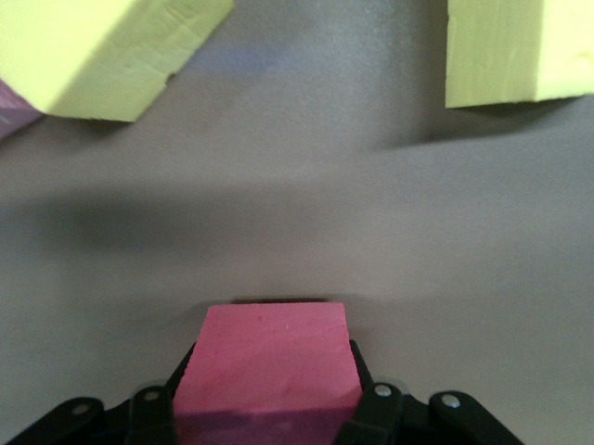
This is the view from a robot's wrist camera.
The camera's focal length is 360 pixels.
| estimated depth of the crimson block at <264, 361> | 13 centimetres |
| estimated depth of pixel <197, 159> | 16 centimetres |
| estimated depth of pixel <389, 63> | 15 centimetres |
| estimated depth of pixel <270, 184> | 16 centimetres |
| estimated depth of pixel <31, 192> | 16 centimetres |
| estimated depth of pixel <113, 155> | 16 centimetres |
